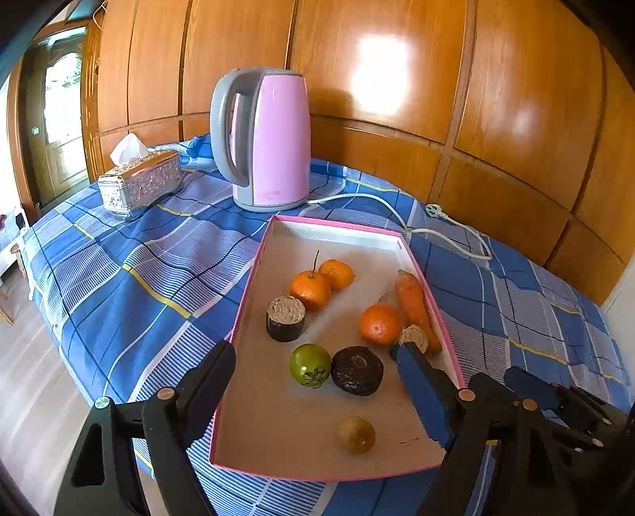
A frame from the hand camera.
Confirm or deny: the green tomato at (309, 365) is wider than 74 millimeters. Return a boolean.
False
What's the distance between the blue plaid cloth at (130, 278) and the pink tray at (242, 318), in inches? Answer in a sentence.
The distance from the blue plaid cloth at (130, 278) to the pink tray at (242, 318) is 6.8 inches.
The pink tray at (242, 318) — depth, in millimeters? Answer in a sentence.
The pink tray at (242, 318) appears at a camera distance of 196 millimeters.
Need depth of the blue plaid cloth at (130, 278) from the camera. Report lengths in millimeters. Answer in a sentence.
Seen from the camera, the blue plaid cloth at (130, 278) lies at a depth of 236 millimeters.
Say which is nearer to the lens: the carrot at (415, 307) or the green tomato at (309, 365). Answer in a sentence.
Of the two, the carrot at (415, 307) and the green tomato at (309, 365), the one nearest the camera is the green tomato.
